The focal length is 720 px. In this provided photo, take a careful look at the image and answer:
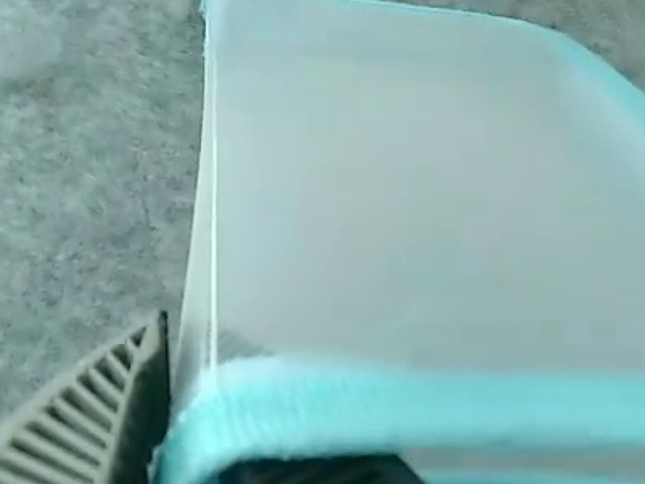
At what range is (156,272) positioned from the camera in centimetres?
22.1

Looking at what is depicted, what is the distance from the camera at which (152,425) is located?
0.11m

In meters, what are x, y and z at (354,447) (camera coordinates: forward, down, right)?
(0.095, 0.027, 0.004)

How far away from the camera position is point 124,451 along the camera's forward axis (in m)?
0.10

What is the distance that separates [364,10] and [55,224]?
13.6 centimetres

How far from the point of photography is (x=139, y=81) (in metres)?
0.25

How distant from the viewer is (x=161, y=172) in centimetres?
23.7

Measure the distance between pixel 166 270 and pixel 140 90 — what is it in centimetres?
6.9

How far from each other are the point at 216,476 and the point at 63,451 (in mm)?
21

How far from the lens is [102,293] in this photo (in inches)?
8.46

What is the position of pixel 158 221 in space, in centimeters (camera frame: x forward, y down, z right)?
(22.9, -0.7, -5.3)

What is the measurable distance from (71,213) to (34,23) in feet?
0.26

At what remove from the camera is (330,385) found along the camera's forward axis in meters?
0.10

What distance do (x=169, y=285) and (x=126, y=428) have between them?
0.409 feet

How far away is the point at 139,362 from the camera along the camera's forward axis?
11.2 cm

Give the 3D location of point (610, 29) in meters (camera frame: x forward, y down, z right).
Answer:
(0.311, -0.087, 0.117)

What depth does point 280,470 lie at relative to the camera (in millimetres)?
93
